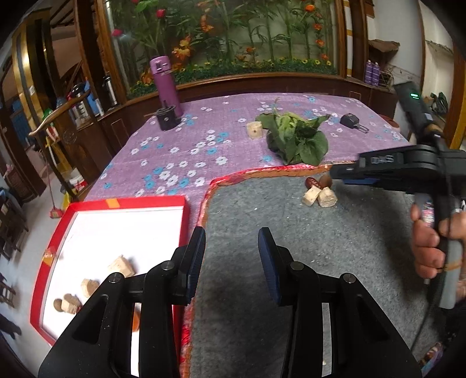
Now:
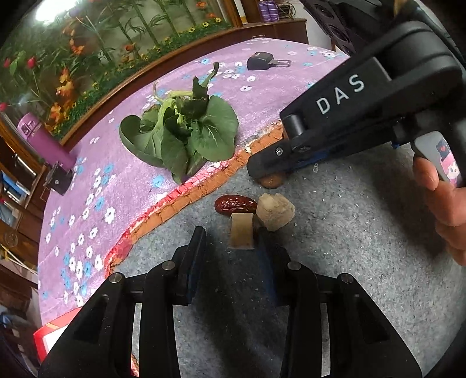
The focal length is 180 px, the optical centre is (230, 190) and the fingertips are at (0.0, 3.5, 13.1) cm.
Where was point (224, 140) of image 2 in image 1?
[317, 156]
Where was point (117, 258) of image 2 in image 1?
[226, 182]
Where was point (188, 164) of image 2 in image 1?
[292, 158]
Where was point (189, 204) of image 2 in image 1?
[287, 175]
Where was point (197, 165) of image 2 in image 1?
[296, 161]
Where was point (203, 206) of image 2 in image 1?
[294, 180]
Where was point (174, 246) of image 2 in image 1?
[273, 189]
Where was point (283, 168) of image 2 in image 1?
[346, 179]
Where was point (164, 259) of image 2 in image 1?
[264, 193]
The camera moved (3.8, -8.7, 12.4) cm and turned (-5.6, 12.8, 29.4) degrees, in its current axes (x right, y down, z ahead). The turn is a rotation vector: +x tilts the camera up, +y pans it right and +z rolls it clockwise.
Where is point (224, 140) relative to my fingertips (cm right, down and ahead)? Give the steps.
Same point in image 1: (317, 156)
Lens distortion: too large to triangulate
Depth by eye ≈ 16.2 cm
Right of the camera = (x - centre x) × depth / focal length = (224 - 230) × 16.2 / 180 = -0.5 cm
Down from the camera = (y - centre y) × depth / focal length = (140 - 190) × 16.2 / 180 = -4.5 cm
Offset = (right, down, depth) - fingertips = (-0.5, -4.5, 16.2) - (0.0, 3.5, 13.1) = (-0.5, -8.0, 3.1) cm
Between the fingers? no
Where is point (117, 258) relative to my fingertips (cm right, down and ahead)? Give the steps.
Same point in image 1: (226, 182)
Lens distortion: too large to triangulate
Depth by eye ≈ 14.4 cm
Right of the camera ≈ -11.3 cm
Down from the camera ≈ 6.8 cm
Offset = (right, down, depth) - fingertips = (-11.3, 6.8, 14.4) - (0.0, 3.5, 13.1) = (-11.3, 3.3, 1.3) cm
Between the fingers? no
